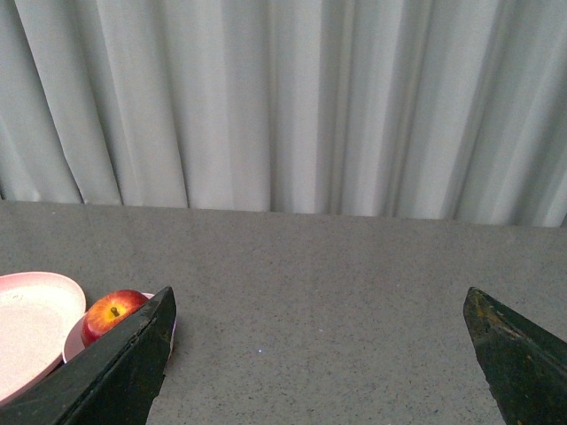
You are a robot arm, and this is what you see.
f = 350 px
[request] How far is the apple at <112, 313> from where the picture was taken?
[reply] The camera is separated from the apple at <112, 313> by 36.5 cm.
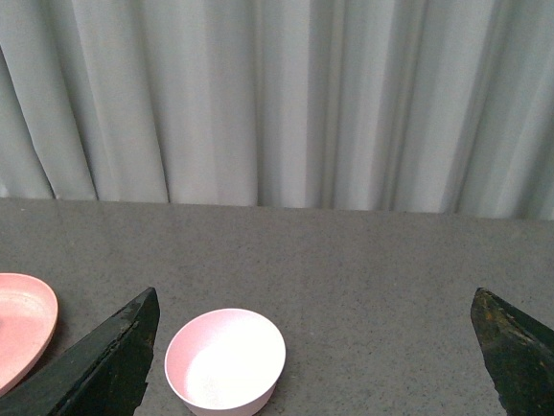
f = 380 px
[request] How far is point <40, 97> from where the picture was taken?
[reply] The camera is separated from point <40, 97> by 63.5 cm.
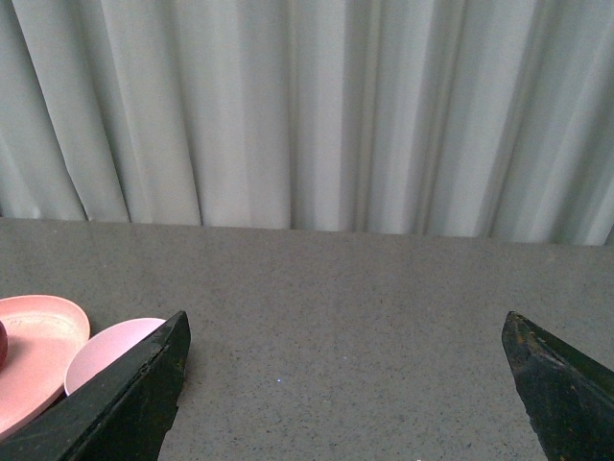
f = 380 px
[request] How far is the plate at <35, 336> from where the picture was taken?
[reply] The camera is separated from the plate at <35, 336> by 49.0 cm.
